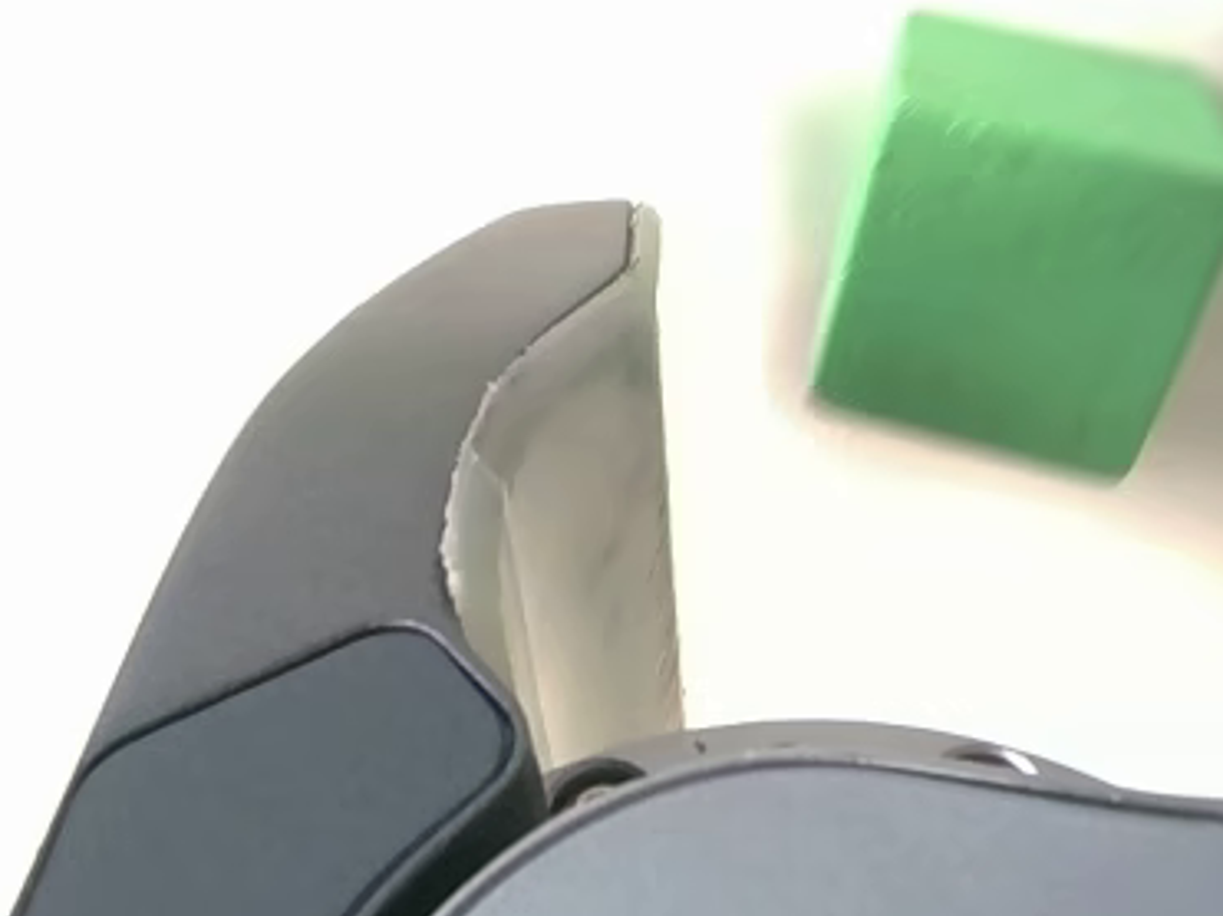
Input: The green cube located at column 1036, row 252 less wide than 1 in? Return a boolean.
Output: false
